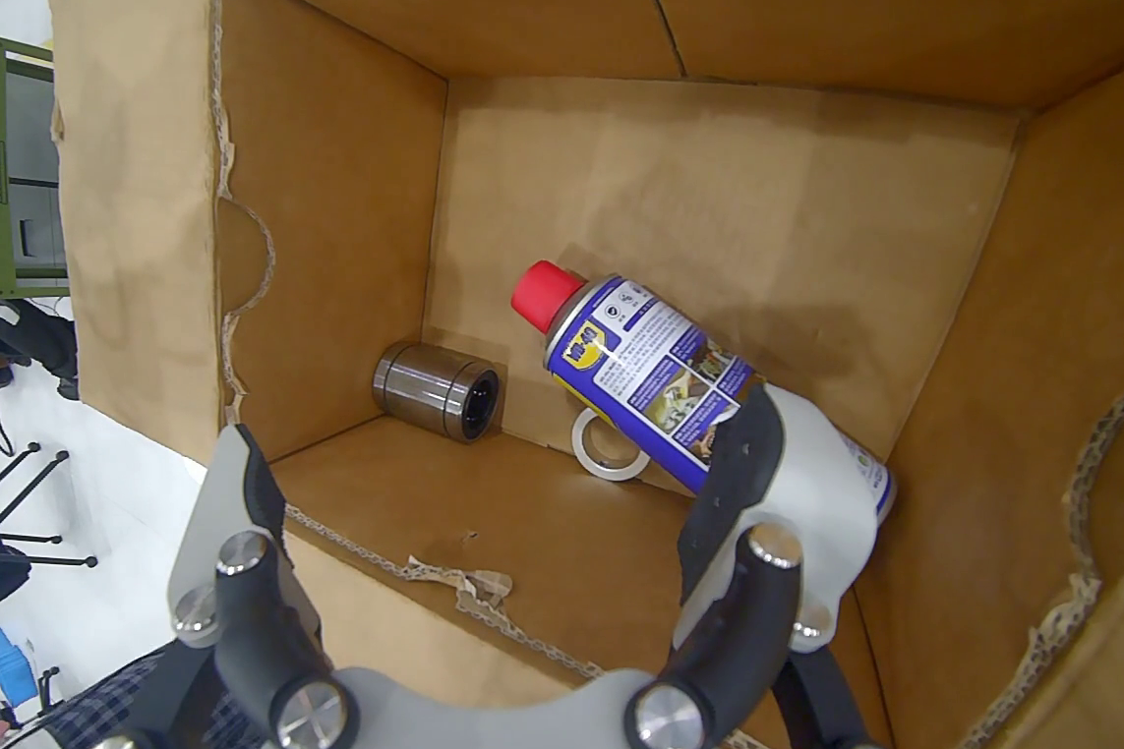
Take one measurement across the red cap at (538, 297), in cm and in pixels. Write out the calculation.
Actual span: about 3.1 cm
Endpoints: (523, 316), (562, 269)
Span in the image = sqrt((562 - 523)^2 + (316 - 269)^2) = 61 px
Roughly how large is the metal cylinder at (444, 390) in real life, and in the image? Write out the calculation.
Actual span: about 8.1 cm
Endpoints: (378, 365), (494, 409)
Span in the image = sqrt((494 - 378)^2 + (409 - 365)^2) = 124 px
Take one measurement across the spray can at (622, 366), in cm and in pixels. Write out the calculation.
Actual span: about 6.0 cm
Endpoints: (592, 407), (668, 305)
Span in the image = sqrt((668 - 592)^2 + (407 - 305)^2) = 127 px
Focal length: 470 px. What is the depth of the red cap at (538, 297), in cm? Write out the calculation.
Distance = focal length * actual span / span in the image = 470 * 3.1 / 61 = 23.9 cm
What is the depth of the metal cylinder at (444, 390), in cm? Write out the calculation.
Distance = focal length * actual span / span in the image = 470 * 8.1 / 124 = 30.7 cm
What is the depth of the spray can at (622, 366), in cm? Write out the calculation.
Distance = focal length * actual span / span in the image = 470 * 6.0 / 127 = 22.2 cm
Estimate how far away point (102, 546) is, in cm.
213.5
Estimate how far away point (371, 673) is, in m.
0.062
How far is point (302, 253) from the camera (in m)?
0.237
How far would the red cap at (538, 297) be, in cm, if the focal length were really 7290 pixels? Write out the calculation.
Distance = focal length * actual span / span in the image = 7290 * 3.1 / 61 = 370.5 cm
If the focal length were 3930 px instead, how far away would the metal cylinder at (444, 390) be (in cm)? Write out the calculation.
Distance = focal length * actual span / span in the image = 3930 * 8.1 / 124 = 256.7 cm
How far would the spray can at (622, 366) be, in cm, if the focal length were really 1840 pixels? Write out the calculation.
Distance = focal length * actual span / span in the image = 1840 * 6.0 / 127 = 86.9 cm
